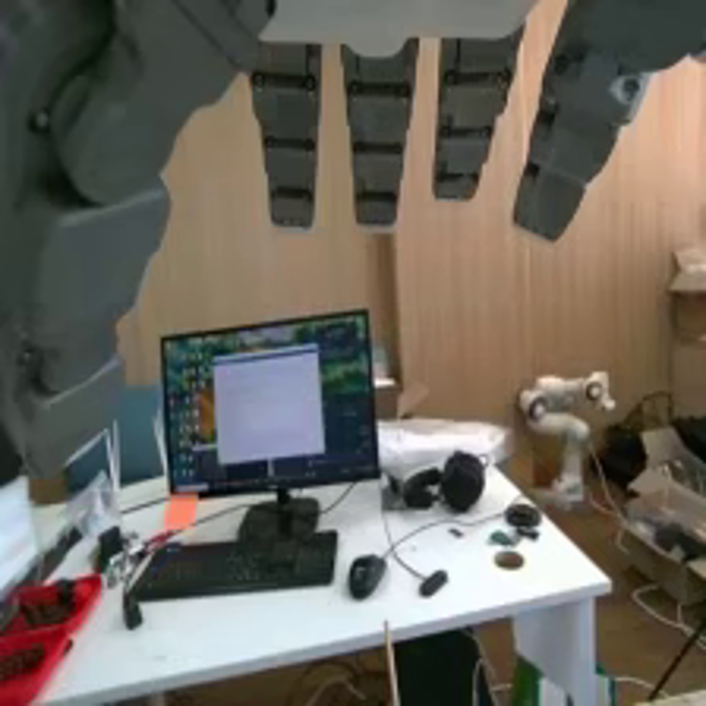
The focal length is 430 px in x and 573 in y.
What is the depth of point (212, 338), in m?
1.099
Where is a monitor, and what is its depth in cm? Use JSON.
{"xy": [272, 401], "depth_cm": 108.7}
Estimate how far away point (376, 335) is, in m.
2.822
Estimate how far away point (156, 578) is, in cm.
93.5
